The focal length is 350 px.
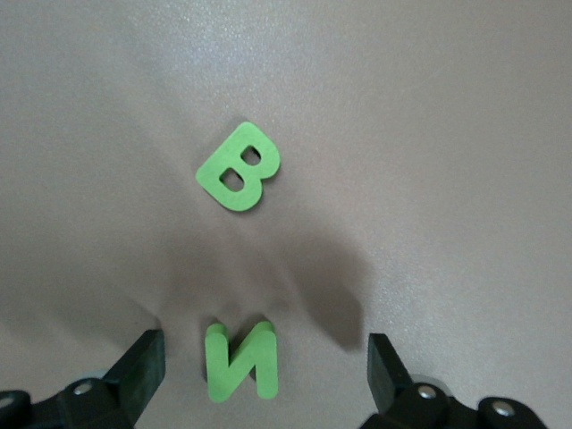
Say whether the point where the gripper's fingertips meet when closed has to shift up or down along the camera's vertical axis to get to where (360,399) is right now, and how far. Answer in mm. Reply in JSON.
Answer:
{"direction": "down", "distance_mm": 22}

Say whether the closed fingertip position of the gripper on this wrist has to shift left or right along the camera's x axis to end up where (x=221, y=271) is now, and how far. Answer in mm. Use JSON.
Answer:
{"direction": "left", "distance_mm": 18}

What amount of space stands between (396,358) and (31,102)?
166 millimetres

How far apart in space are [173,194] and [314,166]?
58 millimetres

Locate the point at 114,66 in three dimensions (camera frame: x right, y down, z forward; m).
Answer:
(-0.066, -0.058, 0.131)

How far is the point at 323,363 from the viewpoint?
0.510ft

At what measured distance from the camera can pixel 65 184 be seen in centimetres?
13.5

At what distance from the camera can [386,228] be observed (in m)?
0.149

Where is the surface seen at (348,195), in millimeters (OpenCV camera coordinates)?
(25, -10, 145)

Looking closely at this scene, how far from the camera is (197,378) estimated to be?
152 millimetres

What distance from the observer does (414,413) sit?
0.095 m

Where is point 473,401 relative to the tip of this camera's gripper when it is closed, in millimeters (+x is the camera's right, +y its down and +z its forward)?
(99, 26, 1)

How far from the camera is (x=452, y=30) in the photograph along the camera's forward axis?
0.139 m

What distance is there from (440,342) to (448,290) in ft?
0.083

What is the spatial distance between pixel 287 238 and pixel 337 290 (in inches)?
1.26

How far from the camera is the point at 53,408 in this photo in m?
0.103

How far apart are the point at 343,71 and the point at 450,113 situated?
0.049 m

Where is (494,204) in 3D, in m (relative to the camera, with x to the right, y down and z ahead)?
(0.090, -0.006, 0.151)

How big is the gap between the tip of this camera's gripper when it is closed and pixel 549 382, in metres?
0.138

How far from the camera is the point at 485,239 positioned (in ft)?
0.502

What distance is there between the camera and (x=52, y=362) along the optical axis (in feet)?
0.477

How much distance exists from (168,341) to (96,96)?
10.3 cm
